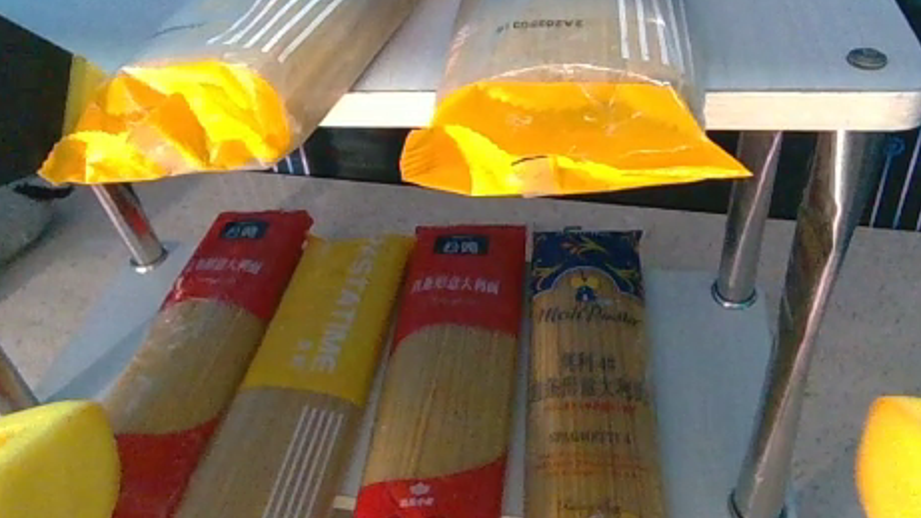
If the camera image were flipped horizontally, on which side of the yellow pack @ (244,71) would the red pack @ (426,513) appear, left or right? -> left
If a laser pointer's dot moved from the red pack @ (426,513) to the yellow pack @ (244,71) on a screen displaying this picture, would it travel right or left? -> left
